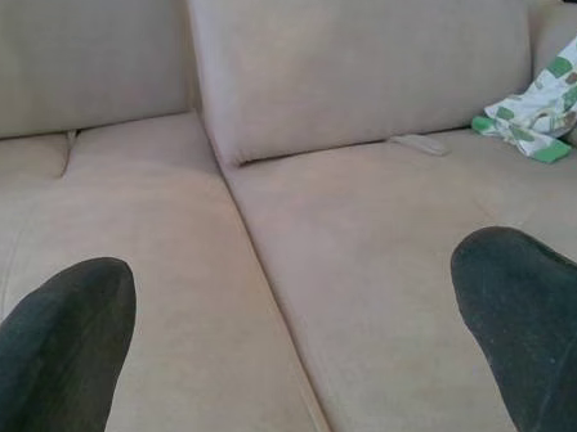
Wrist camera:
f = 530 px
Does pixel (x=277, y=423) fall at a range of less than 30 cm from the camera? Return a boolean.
False
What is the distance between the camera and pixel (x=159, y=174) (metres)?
It's 0.847 m away.
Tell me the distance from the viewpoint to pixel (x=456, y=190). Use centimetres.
Roughly 75.0 cm from the viewpoint.
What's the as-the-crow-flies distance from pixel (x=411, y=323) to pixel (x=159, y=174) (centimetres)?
Somewhere around 49.8 cm.
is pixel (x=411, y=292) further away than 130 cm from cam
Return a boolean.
False
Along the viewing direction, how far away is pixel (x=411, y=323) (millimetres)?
Roughly 515 mm from the viewpoint.
